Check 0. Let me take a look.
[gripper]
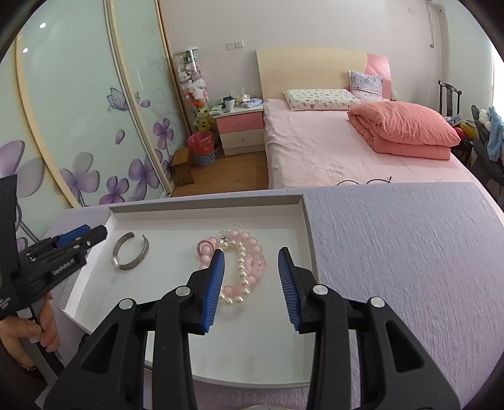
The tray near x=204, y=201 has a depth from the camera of 26 centimeters.
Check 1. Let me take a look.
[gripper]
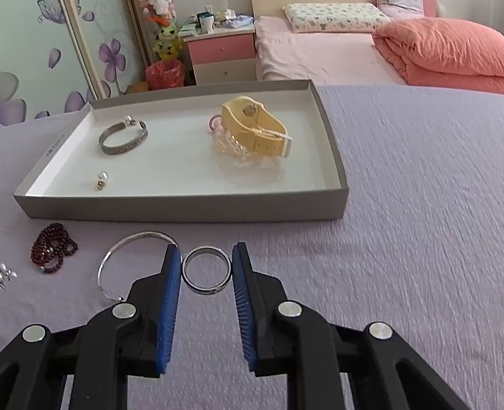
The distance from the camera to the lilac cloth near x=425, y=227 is 23 centimeters.
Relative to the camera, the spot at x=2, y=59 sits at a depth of 71 centimeters.
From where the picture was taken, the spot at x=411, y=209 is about 24 centimeters away.
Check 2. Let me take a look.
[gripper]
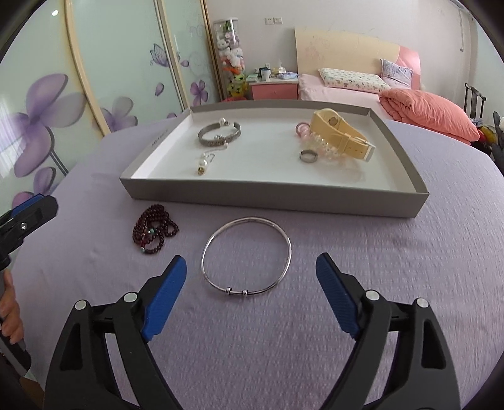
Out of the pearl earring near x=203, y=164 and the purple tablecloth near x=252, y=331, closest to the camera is the purple tablecloth.
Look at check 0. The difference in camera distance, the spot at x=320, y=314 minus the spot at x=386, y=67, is -126 centimeters.
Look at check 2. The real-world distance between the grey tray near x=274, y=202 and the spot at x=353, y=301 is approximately 11 centimeters.
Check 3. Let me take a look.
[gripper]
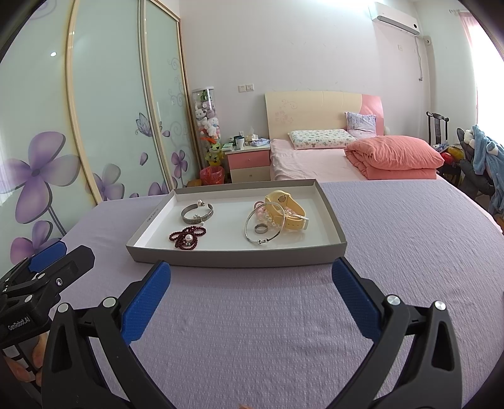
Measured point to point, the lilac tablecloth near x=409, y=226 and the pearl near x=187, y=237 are 39 centimeters apart.
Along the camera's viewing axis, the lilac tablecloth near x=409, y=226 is 26 centimeters out.
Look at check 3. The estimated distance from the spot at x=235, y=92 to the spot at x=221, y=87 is 18 centimeters.
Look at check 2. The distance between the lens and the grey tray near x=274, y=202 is 17 centimeters.
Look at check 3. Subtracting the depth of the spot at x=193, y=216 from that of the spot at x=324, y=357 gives -24 centimeters.
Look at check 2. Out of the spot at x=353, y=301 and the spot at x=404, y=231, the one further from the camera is the spot at x=404, y=231.
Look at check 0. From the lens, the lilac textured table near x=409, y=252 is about 18 centimeters away.
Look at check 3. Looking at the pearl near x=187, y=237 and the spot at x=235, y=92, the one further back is the spot at x=235, y=92.
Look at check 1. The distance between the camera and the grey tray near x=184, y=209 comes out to 24 centimeters.
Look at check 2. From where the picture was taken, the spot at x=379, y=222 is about 15 centimeters away.
